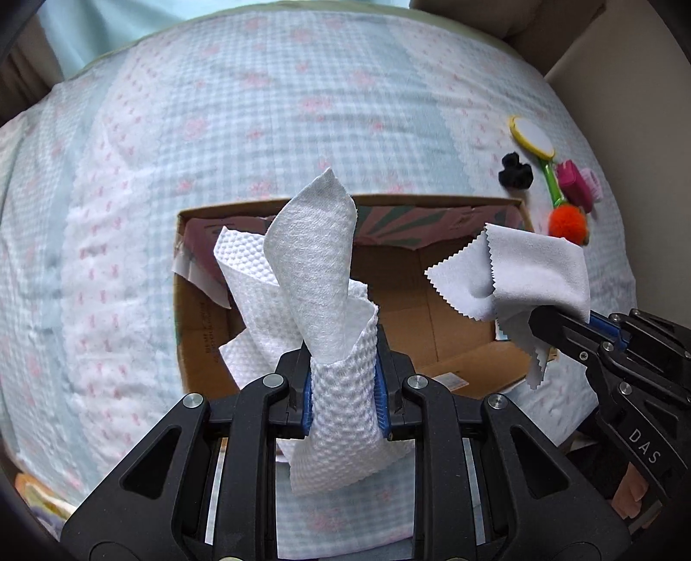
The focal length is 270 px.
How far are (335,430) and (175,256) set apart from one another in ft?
0.514

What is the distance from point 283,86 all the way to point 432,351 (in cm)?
41.2

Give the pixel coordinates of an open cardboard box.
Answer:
(464, 322)

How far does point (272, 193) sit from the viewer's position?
29.1 cm

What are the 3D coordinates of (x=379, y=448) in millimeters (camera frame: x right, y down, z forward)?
(12, 69, 82)

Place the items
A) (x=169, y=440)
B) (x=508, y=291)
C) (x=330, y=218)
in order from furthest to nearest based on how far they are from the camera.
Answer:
(x=508, y=291) > (x=330, y=218) > (x=169, y=440)

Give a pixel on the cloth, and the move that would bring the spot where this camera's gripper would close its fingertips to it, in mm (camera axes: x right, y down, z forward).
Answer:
(518, 276), offset (87, -29, -16)

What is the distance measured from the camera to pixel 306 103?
1.066 ft

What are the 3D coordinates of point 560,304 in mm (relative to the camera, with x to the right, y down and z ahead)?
(107, 20, 100)

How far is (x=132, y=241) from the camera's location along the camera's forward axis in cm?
24.9

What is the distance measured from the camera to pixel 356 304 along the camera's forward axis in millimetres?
99

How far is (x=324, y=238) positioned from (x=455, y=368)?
0.707 feet

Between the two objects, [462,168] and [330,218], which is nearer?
[330,218]

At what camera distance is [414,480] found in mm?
238

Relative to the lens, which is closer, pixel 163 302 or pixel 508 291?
pixel 508 291

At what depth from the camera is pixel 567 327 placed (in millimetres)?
95

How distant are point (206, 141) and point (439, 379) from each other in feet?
1.271

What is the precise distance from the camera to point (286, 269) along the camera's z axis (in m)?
0.088

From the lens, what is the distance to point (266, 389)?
74 mm
